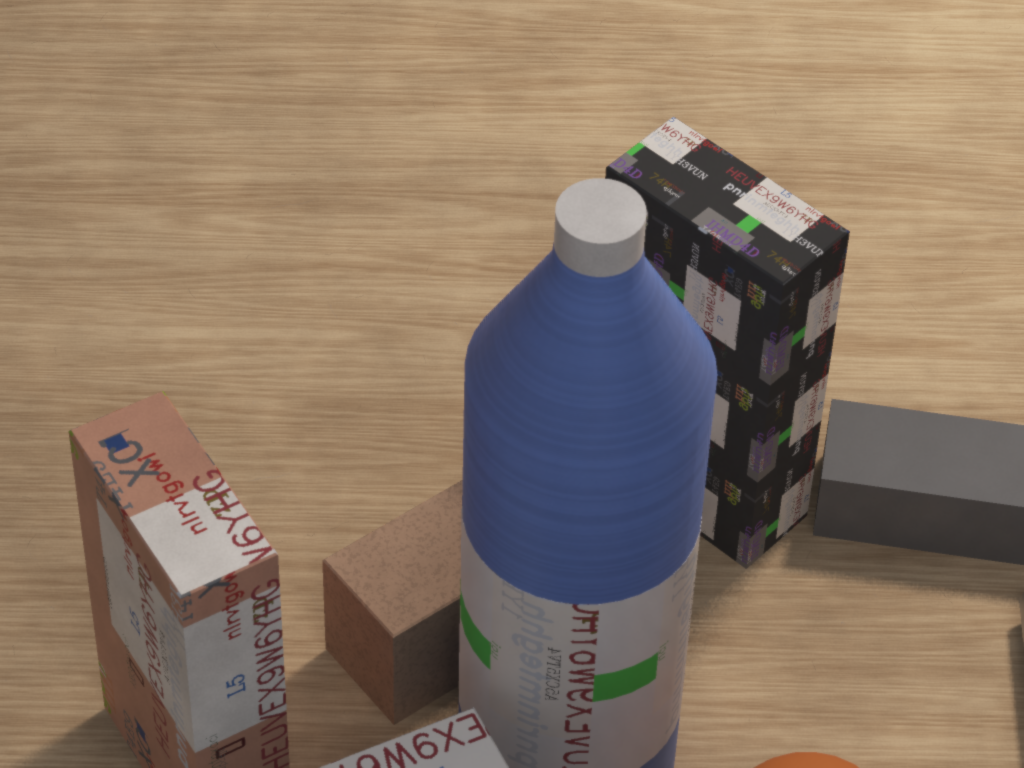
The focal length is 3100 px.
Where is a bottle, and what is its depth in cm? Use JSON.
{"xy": [583, 498], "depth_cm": 106.4}
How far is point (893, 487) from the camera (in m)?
1.299
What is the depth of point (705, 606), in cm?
130.4
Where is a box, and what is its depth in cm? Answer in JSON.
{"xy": [751, 320], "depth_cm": 121.2}
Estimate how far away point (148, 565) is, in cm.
110.4
